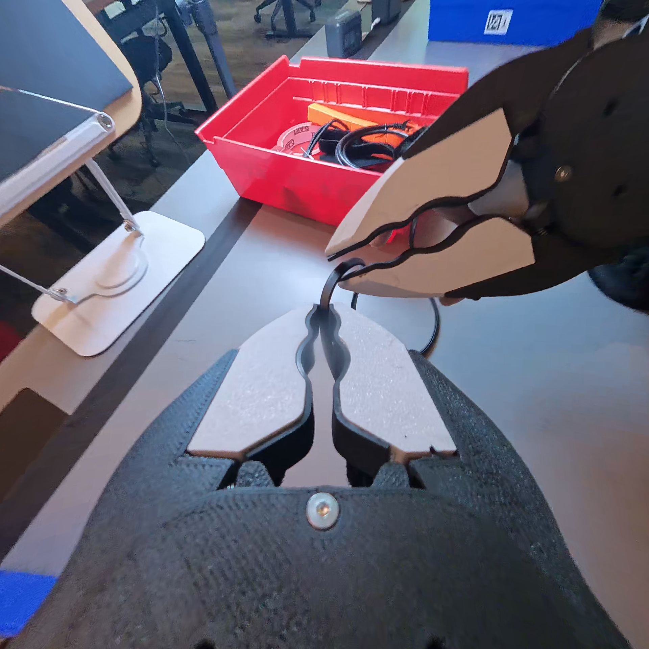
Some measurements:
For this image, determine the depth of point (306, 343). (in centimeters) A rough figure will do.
10 cm
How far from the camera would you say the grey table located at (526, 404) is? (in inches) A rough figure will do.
10 in
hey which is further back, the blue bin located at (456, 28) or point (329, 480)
the blue bin located at (456, 28)
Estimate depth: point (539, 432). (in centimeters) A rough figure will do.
24 cm
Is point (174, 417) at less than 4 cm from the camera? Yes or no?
no
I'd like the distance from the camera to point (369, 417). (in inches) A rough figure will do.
3 in
